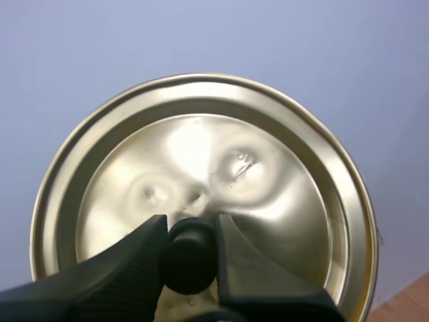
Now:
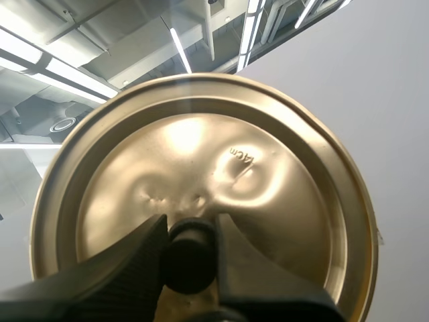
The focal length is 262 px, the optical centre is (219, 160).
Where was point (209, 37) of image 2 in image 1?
out of view
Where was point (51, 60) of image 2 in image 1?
out of view
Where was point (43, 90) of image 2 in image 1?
out of view
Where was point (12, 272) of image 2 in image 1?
out of view
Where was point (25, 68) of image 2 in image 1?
out of view
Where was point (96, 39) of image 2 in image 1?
out of view
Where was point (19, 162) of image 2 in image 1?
out of view
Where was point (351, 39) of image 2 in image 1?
out of view
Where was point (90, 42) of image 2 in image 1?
out of view
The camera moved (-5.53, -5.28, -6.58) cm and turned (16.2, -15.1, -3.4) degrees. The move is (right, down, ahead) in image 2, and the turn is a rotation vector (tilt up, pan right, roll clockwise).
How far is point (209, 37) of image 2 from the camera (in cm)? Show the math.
Same point in image 1: out of view, so can't triangulate
Depth ≈ 354.3 cm
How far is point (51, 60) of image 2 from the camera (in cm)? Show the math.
Same point in image 1: out of view, so can't triangulate
Depth ≈ 179.5 cm
